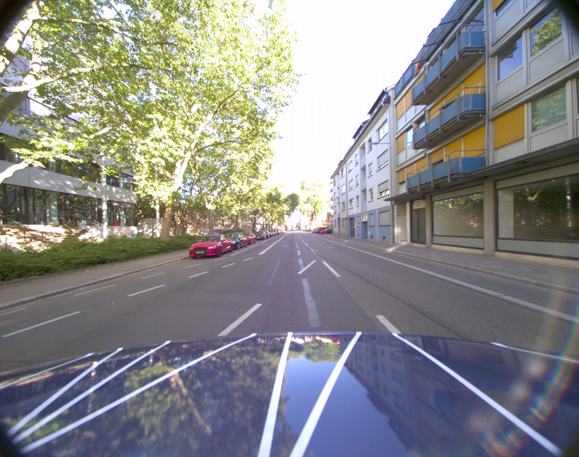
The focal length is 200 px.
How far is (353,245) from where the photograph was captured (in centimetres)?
1939

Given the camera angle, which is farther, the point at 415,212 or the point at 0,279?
the point at 415,212

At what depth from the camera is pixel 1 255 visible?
6.35 meters

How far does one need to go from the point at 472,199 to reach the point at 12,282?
1959 cm

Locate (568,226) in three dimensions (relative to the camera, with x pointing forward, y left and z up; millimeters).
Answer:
(12695, -17346, 259)

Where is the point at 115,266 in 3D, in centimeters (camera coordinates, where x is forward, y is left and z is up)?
(983, 845, -174)

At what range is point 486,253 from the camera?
30.0 feet

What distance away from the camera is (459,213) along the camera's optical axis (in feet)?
41.8

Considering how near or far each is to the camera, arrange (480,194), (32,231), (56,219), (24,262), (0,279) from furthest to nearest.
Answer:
(56,219) → (32,231) → (480,194) → (24,262) → (0,279)

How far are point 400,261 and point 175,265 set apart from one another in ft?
37.7

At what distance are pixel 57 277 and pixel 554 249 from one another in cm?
1743

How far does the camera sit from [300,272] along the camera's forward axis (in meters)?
7.80

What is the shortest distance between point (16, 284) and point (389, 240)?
841 inches

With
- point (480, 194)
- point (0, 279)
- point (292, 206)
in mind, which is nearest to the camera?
point (0, 279)

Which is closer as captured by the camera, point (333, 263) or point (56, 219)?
point (333, 263)

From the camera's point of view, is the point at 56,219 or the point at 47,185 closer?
the point at 47,185

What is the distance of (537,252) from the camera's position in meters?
7.33

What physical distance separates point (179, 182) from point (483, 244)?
18.5m

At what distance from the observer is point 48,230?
14.2m

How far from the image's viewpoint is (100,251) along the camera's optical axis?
9995 mm

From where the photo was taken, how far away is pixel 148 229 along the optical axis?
3692cm

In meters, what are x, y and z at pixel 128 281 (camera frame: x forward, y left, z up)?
(7.53, 6.02, -1.89)

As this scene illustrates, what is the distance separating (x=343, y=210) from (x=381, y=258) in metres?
24.7
